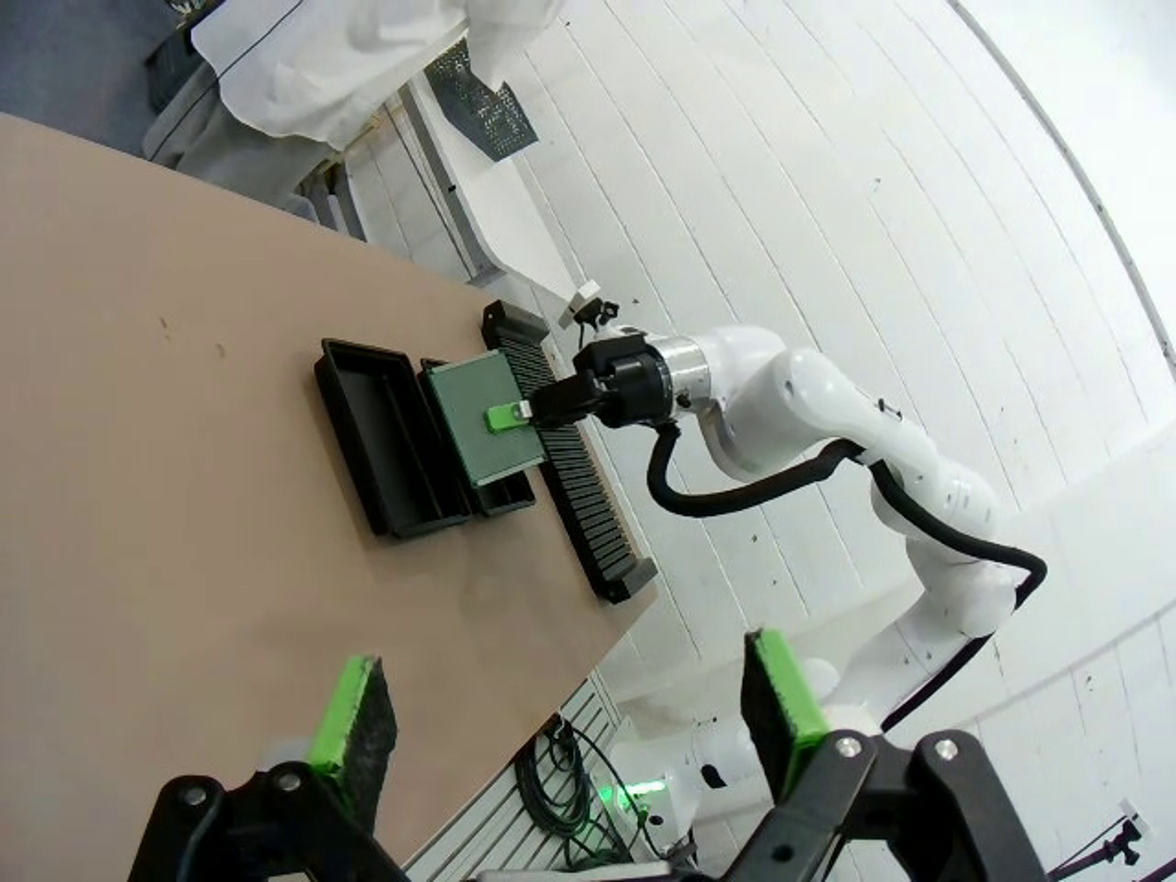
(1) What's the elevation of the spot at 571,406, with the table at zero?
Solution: 17.2cm
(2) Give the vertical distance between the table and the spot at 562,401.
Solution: 16.6cm
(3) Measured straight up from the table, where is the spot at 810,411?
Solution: 36.8cm
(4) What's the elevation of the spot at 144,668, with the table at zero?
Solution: 0.0cm
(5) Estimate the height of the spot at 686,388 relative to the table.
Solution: 26.6cm
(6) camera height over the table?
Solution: 34.7cm
